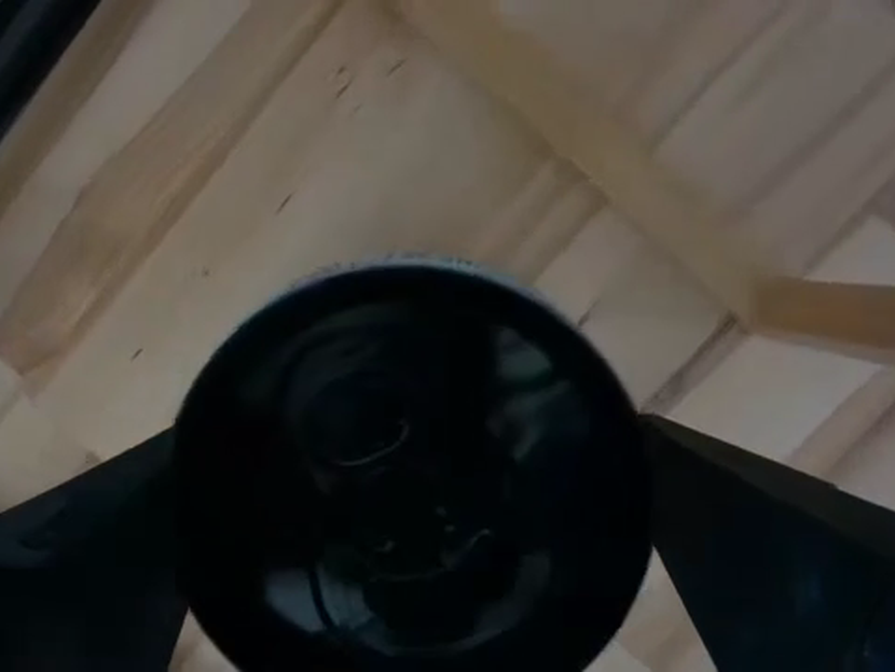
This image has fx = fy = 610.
Please estimate the fingertips' distance from the can at pixel column 413, row 469. Answer in millimetres.
Roughly 29mm

